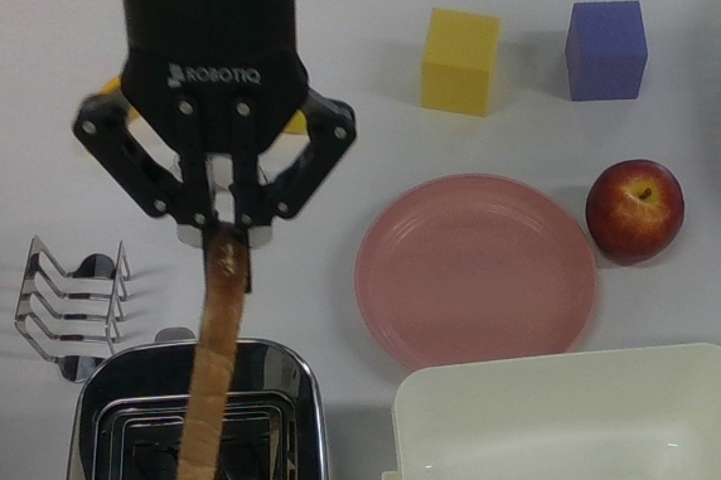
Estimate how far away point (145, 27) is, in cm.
47.1
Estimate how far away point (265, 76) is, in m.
0.505
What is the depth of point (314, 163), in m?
0.529
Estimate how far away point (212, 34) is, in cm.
46.6
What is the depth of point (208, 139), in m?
0.518
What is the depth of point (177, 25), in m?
0.463
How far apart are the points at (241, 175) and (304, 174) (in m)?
0.029
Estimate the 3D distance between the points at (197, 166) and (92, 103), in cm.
5.6
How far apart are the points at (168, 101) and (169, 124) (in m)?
0.011
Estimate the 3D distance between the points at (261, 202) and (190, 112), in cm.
6.0
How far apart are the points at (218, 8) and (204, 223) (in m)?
0.115
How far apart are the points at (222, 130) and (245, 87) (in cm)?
2.4
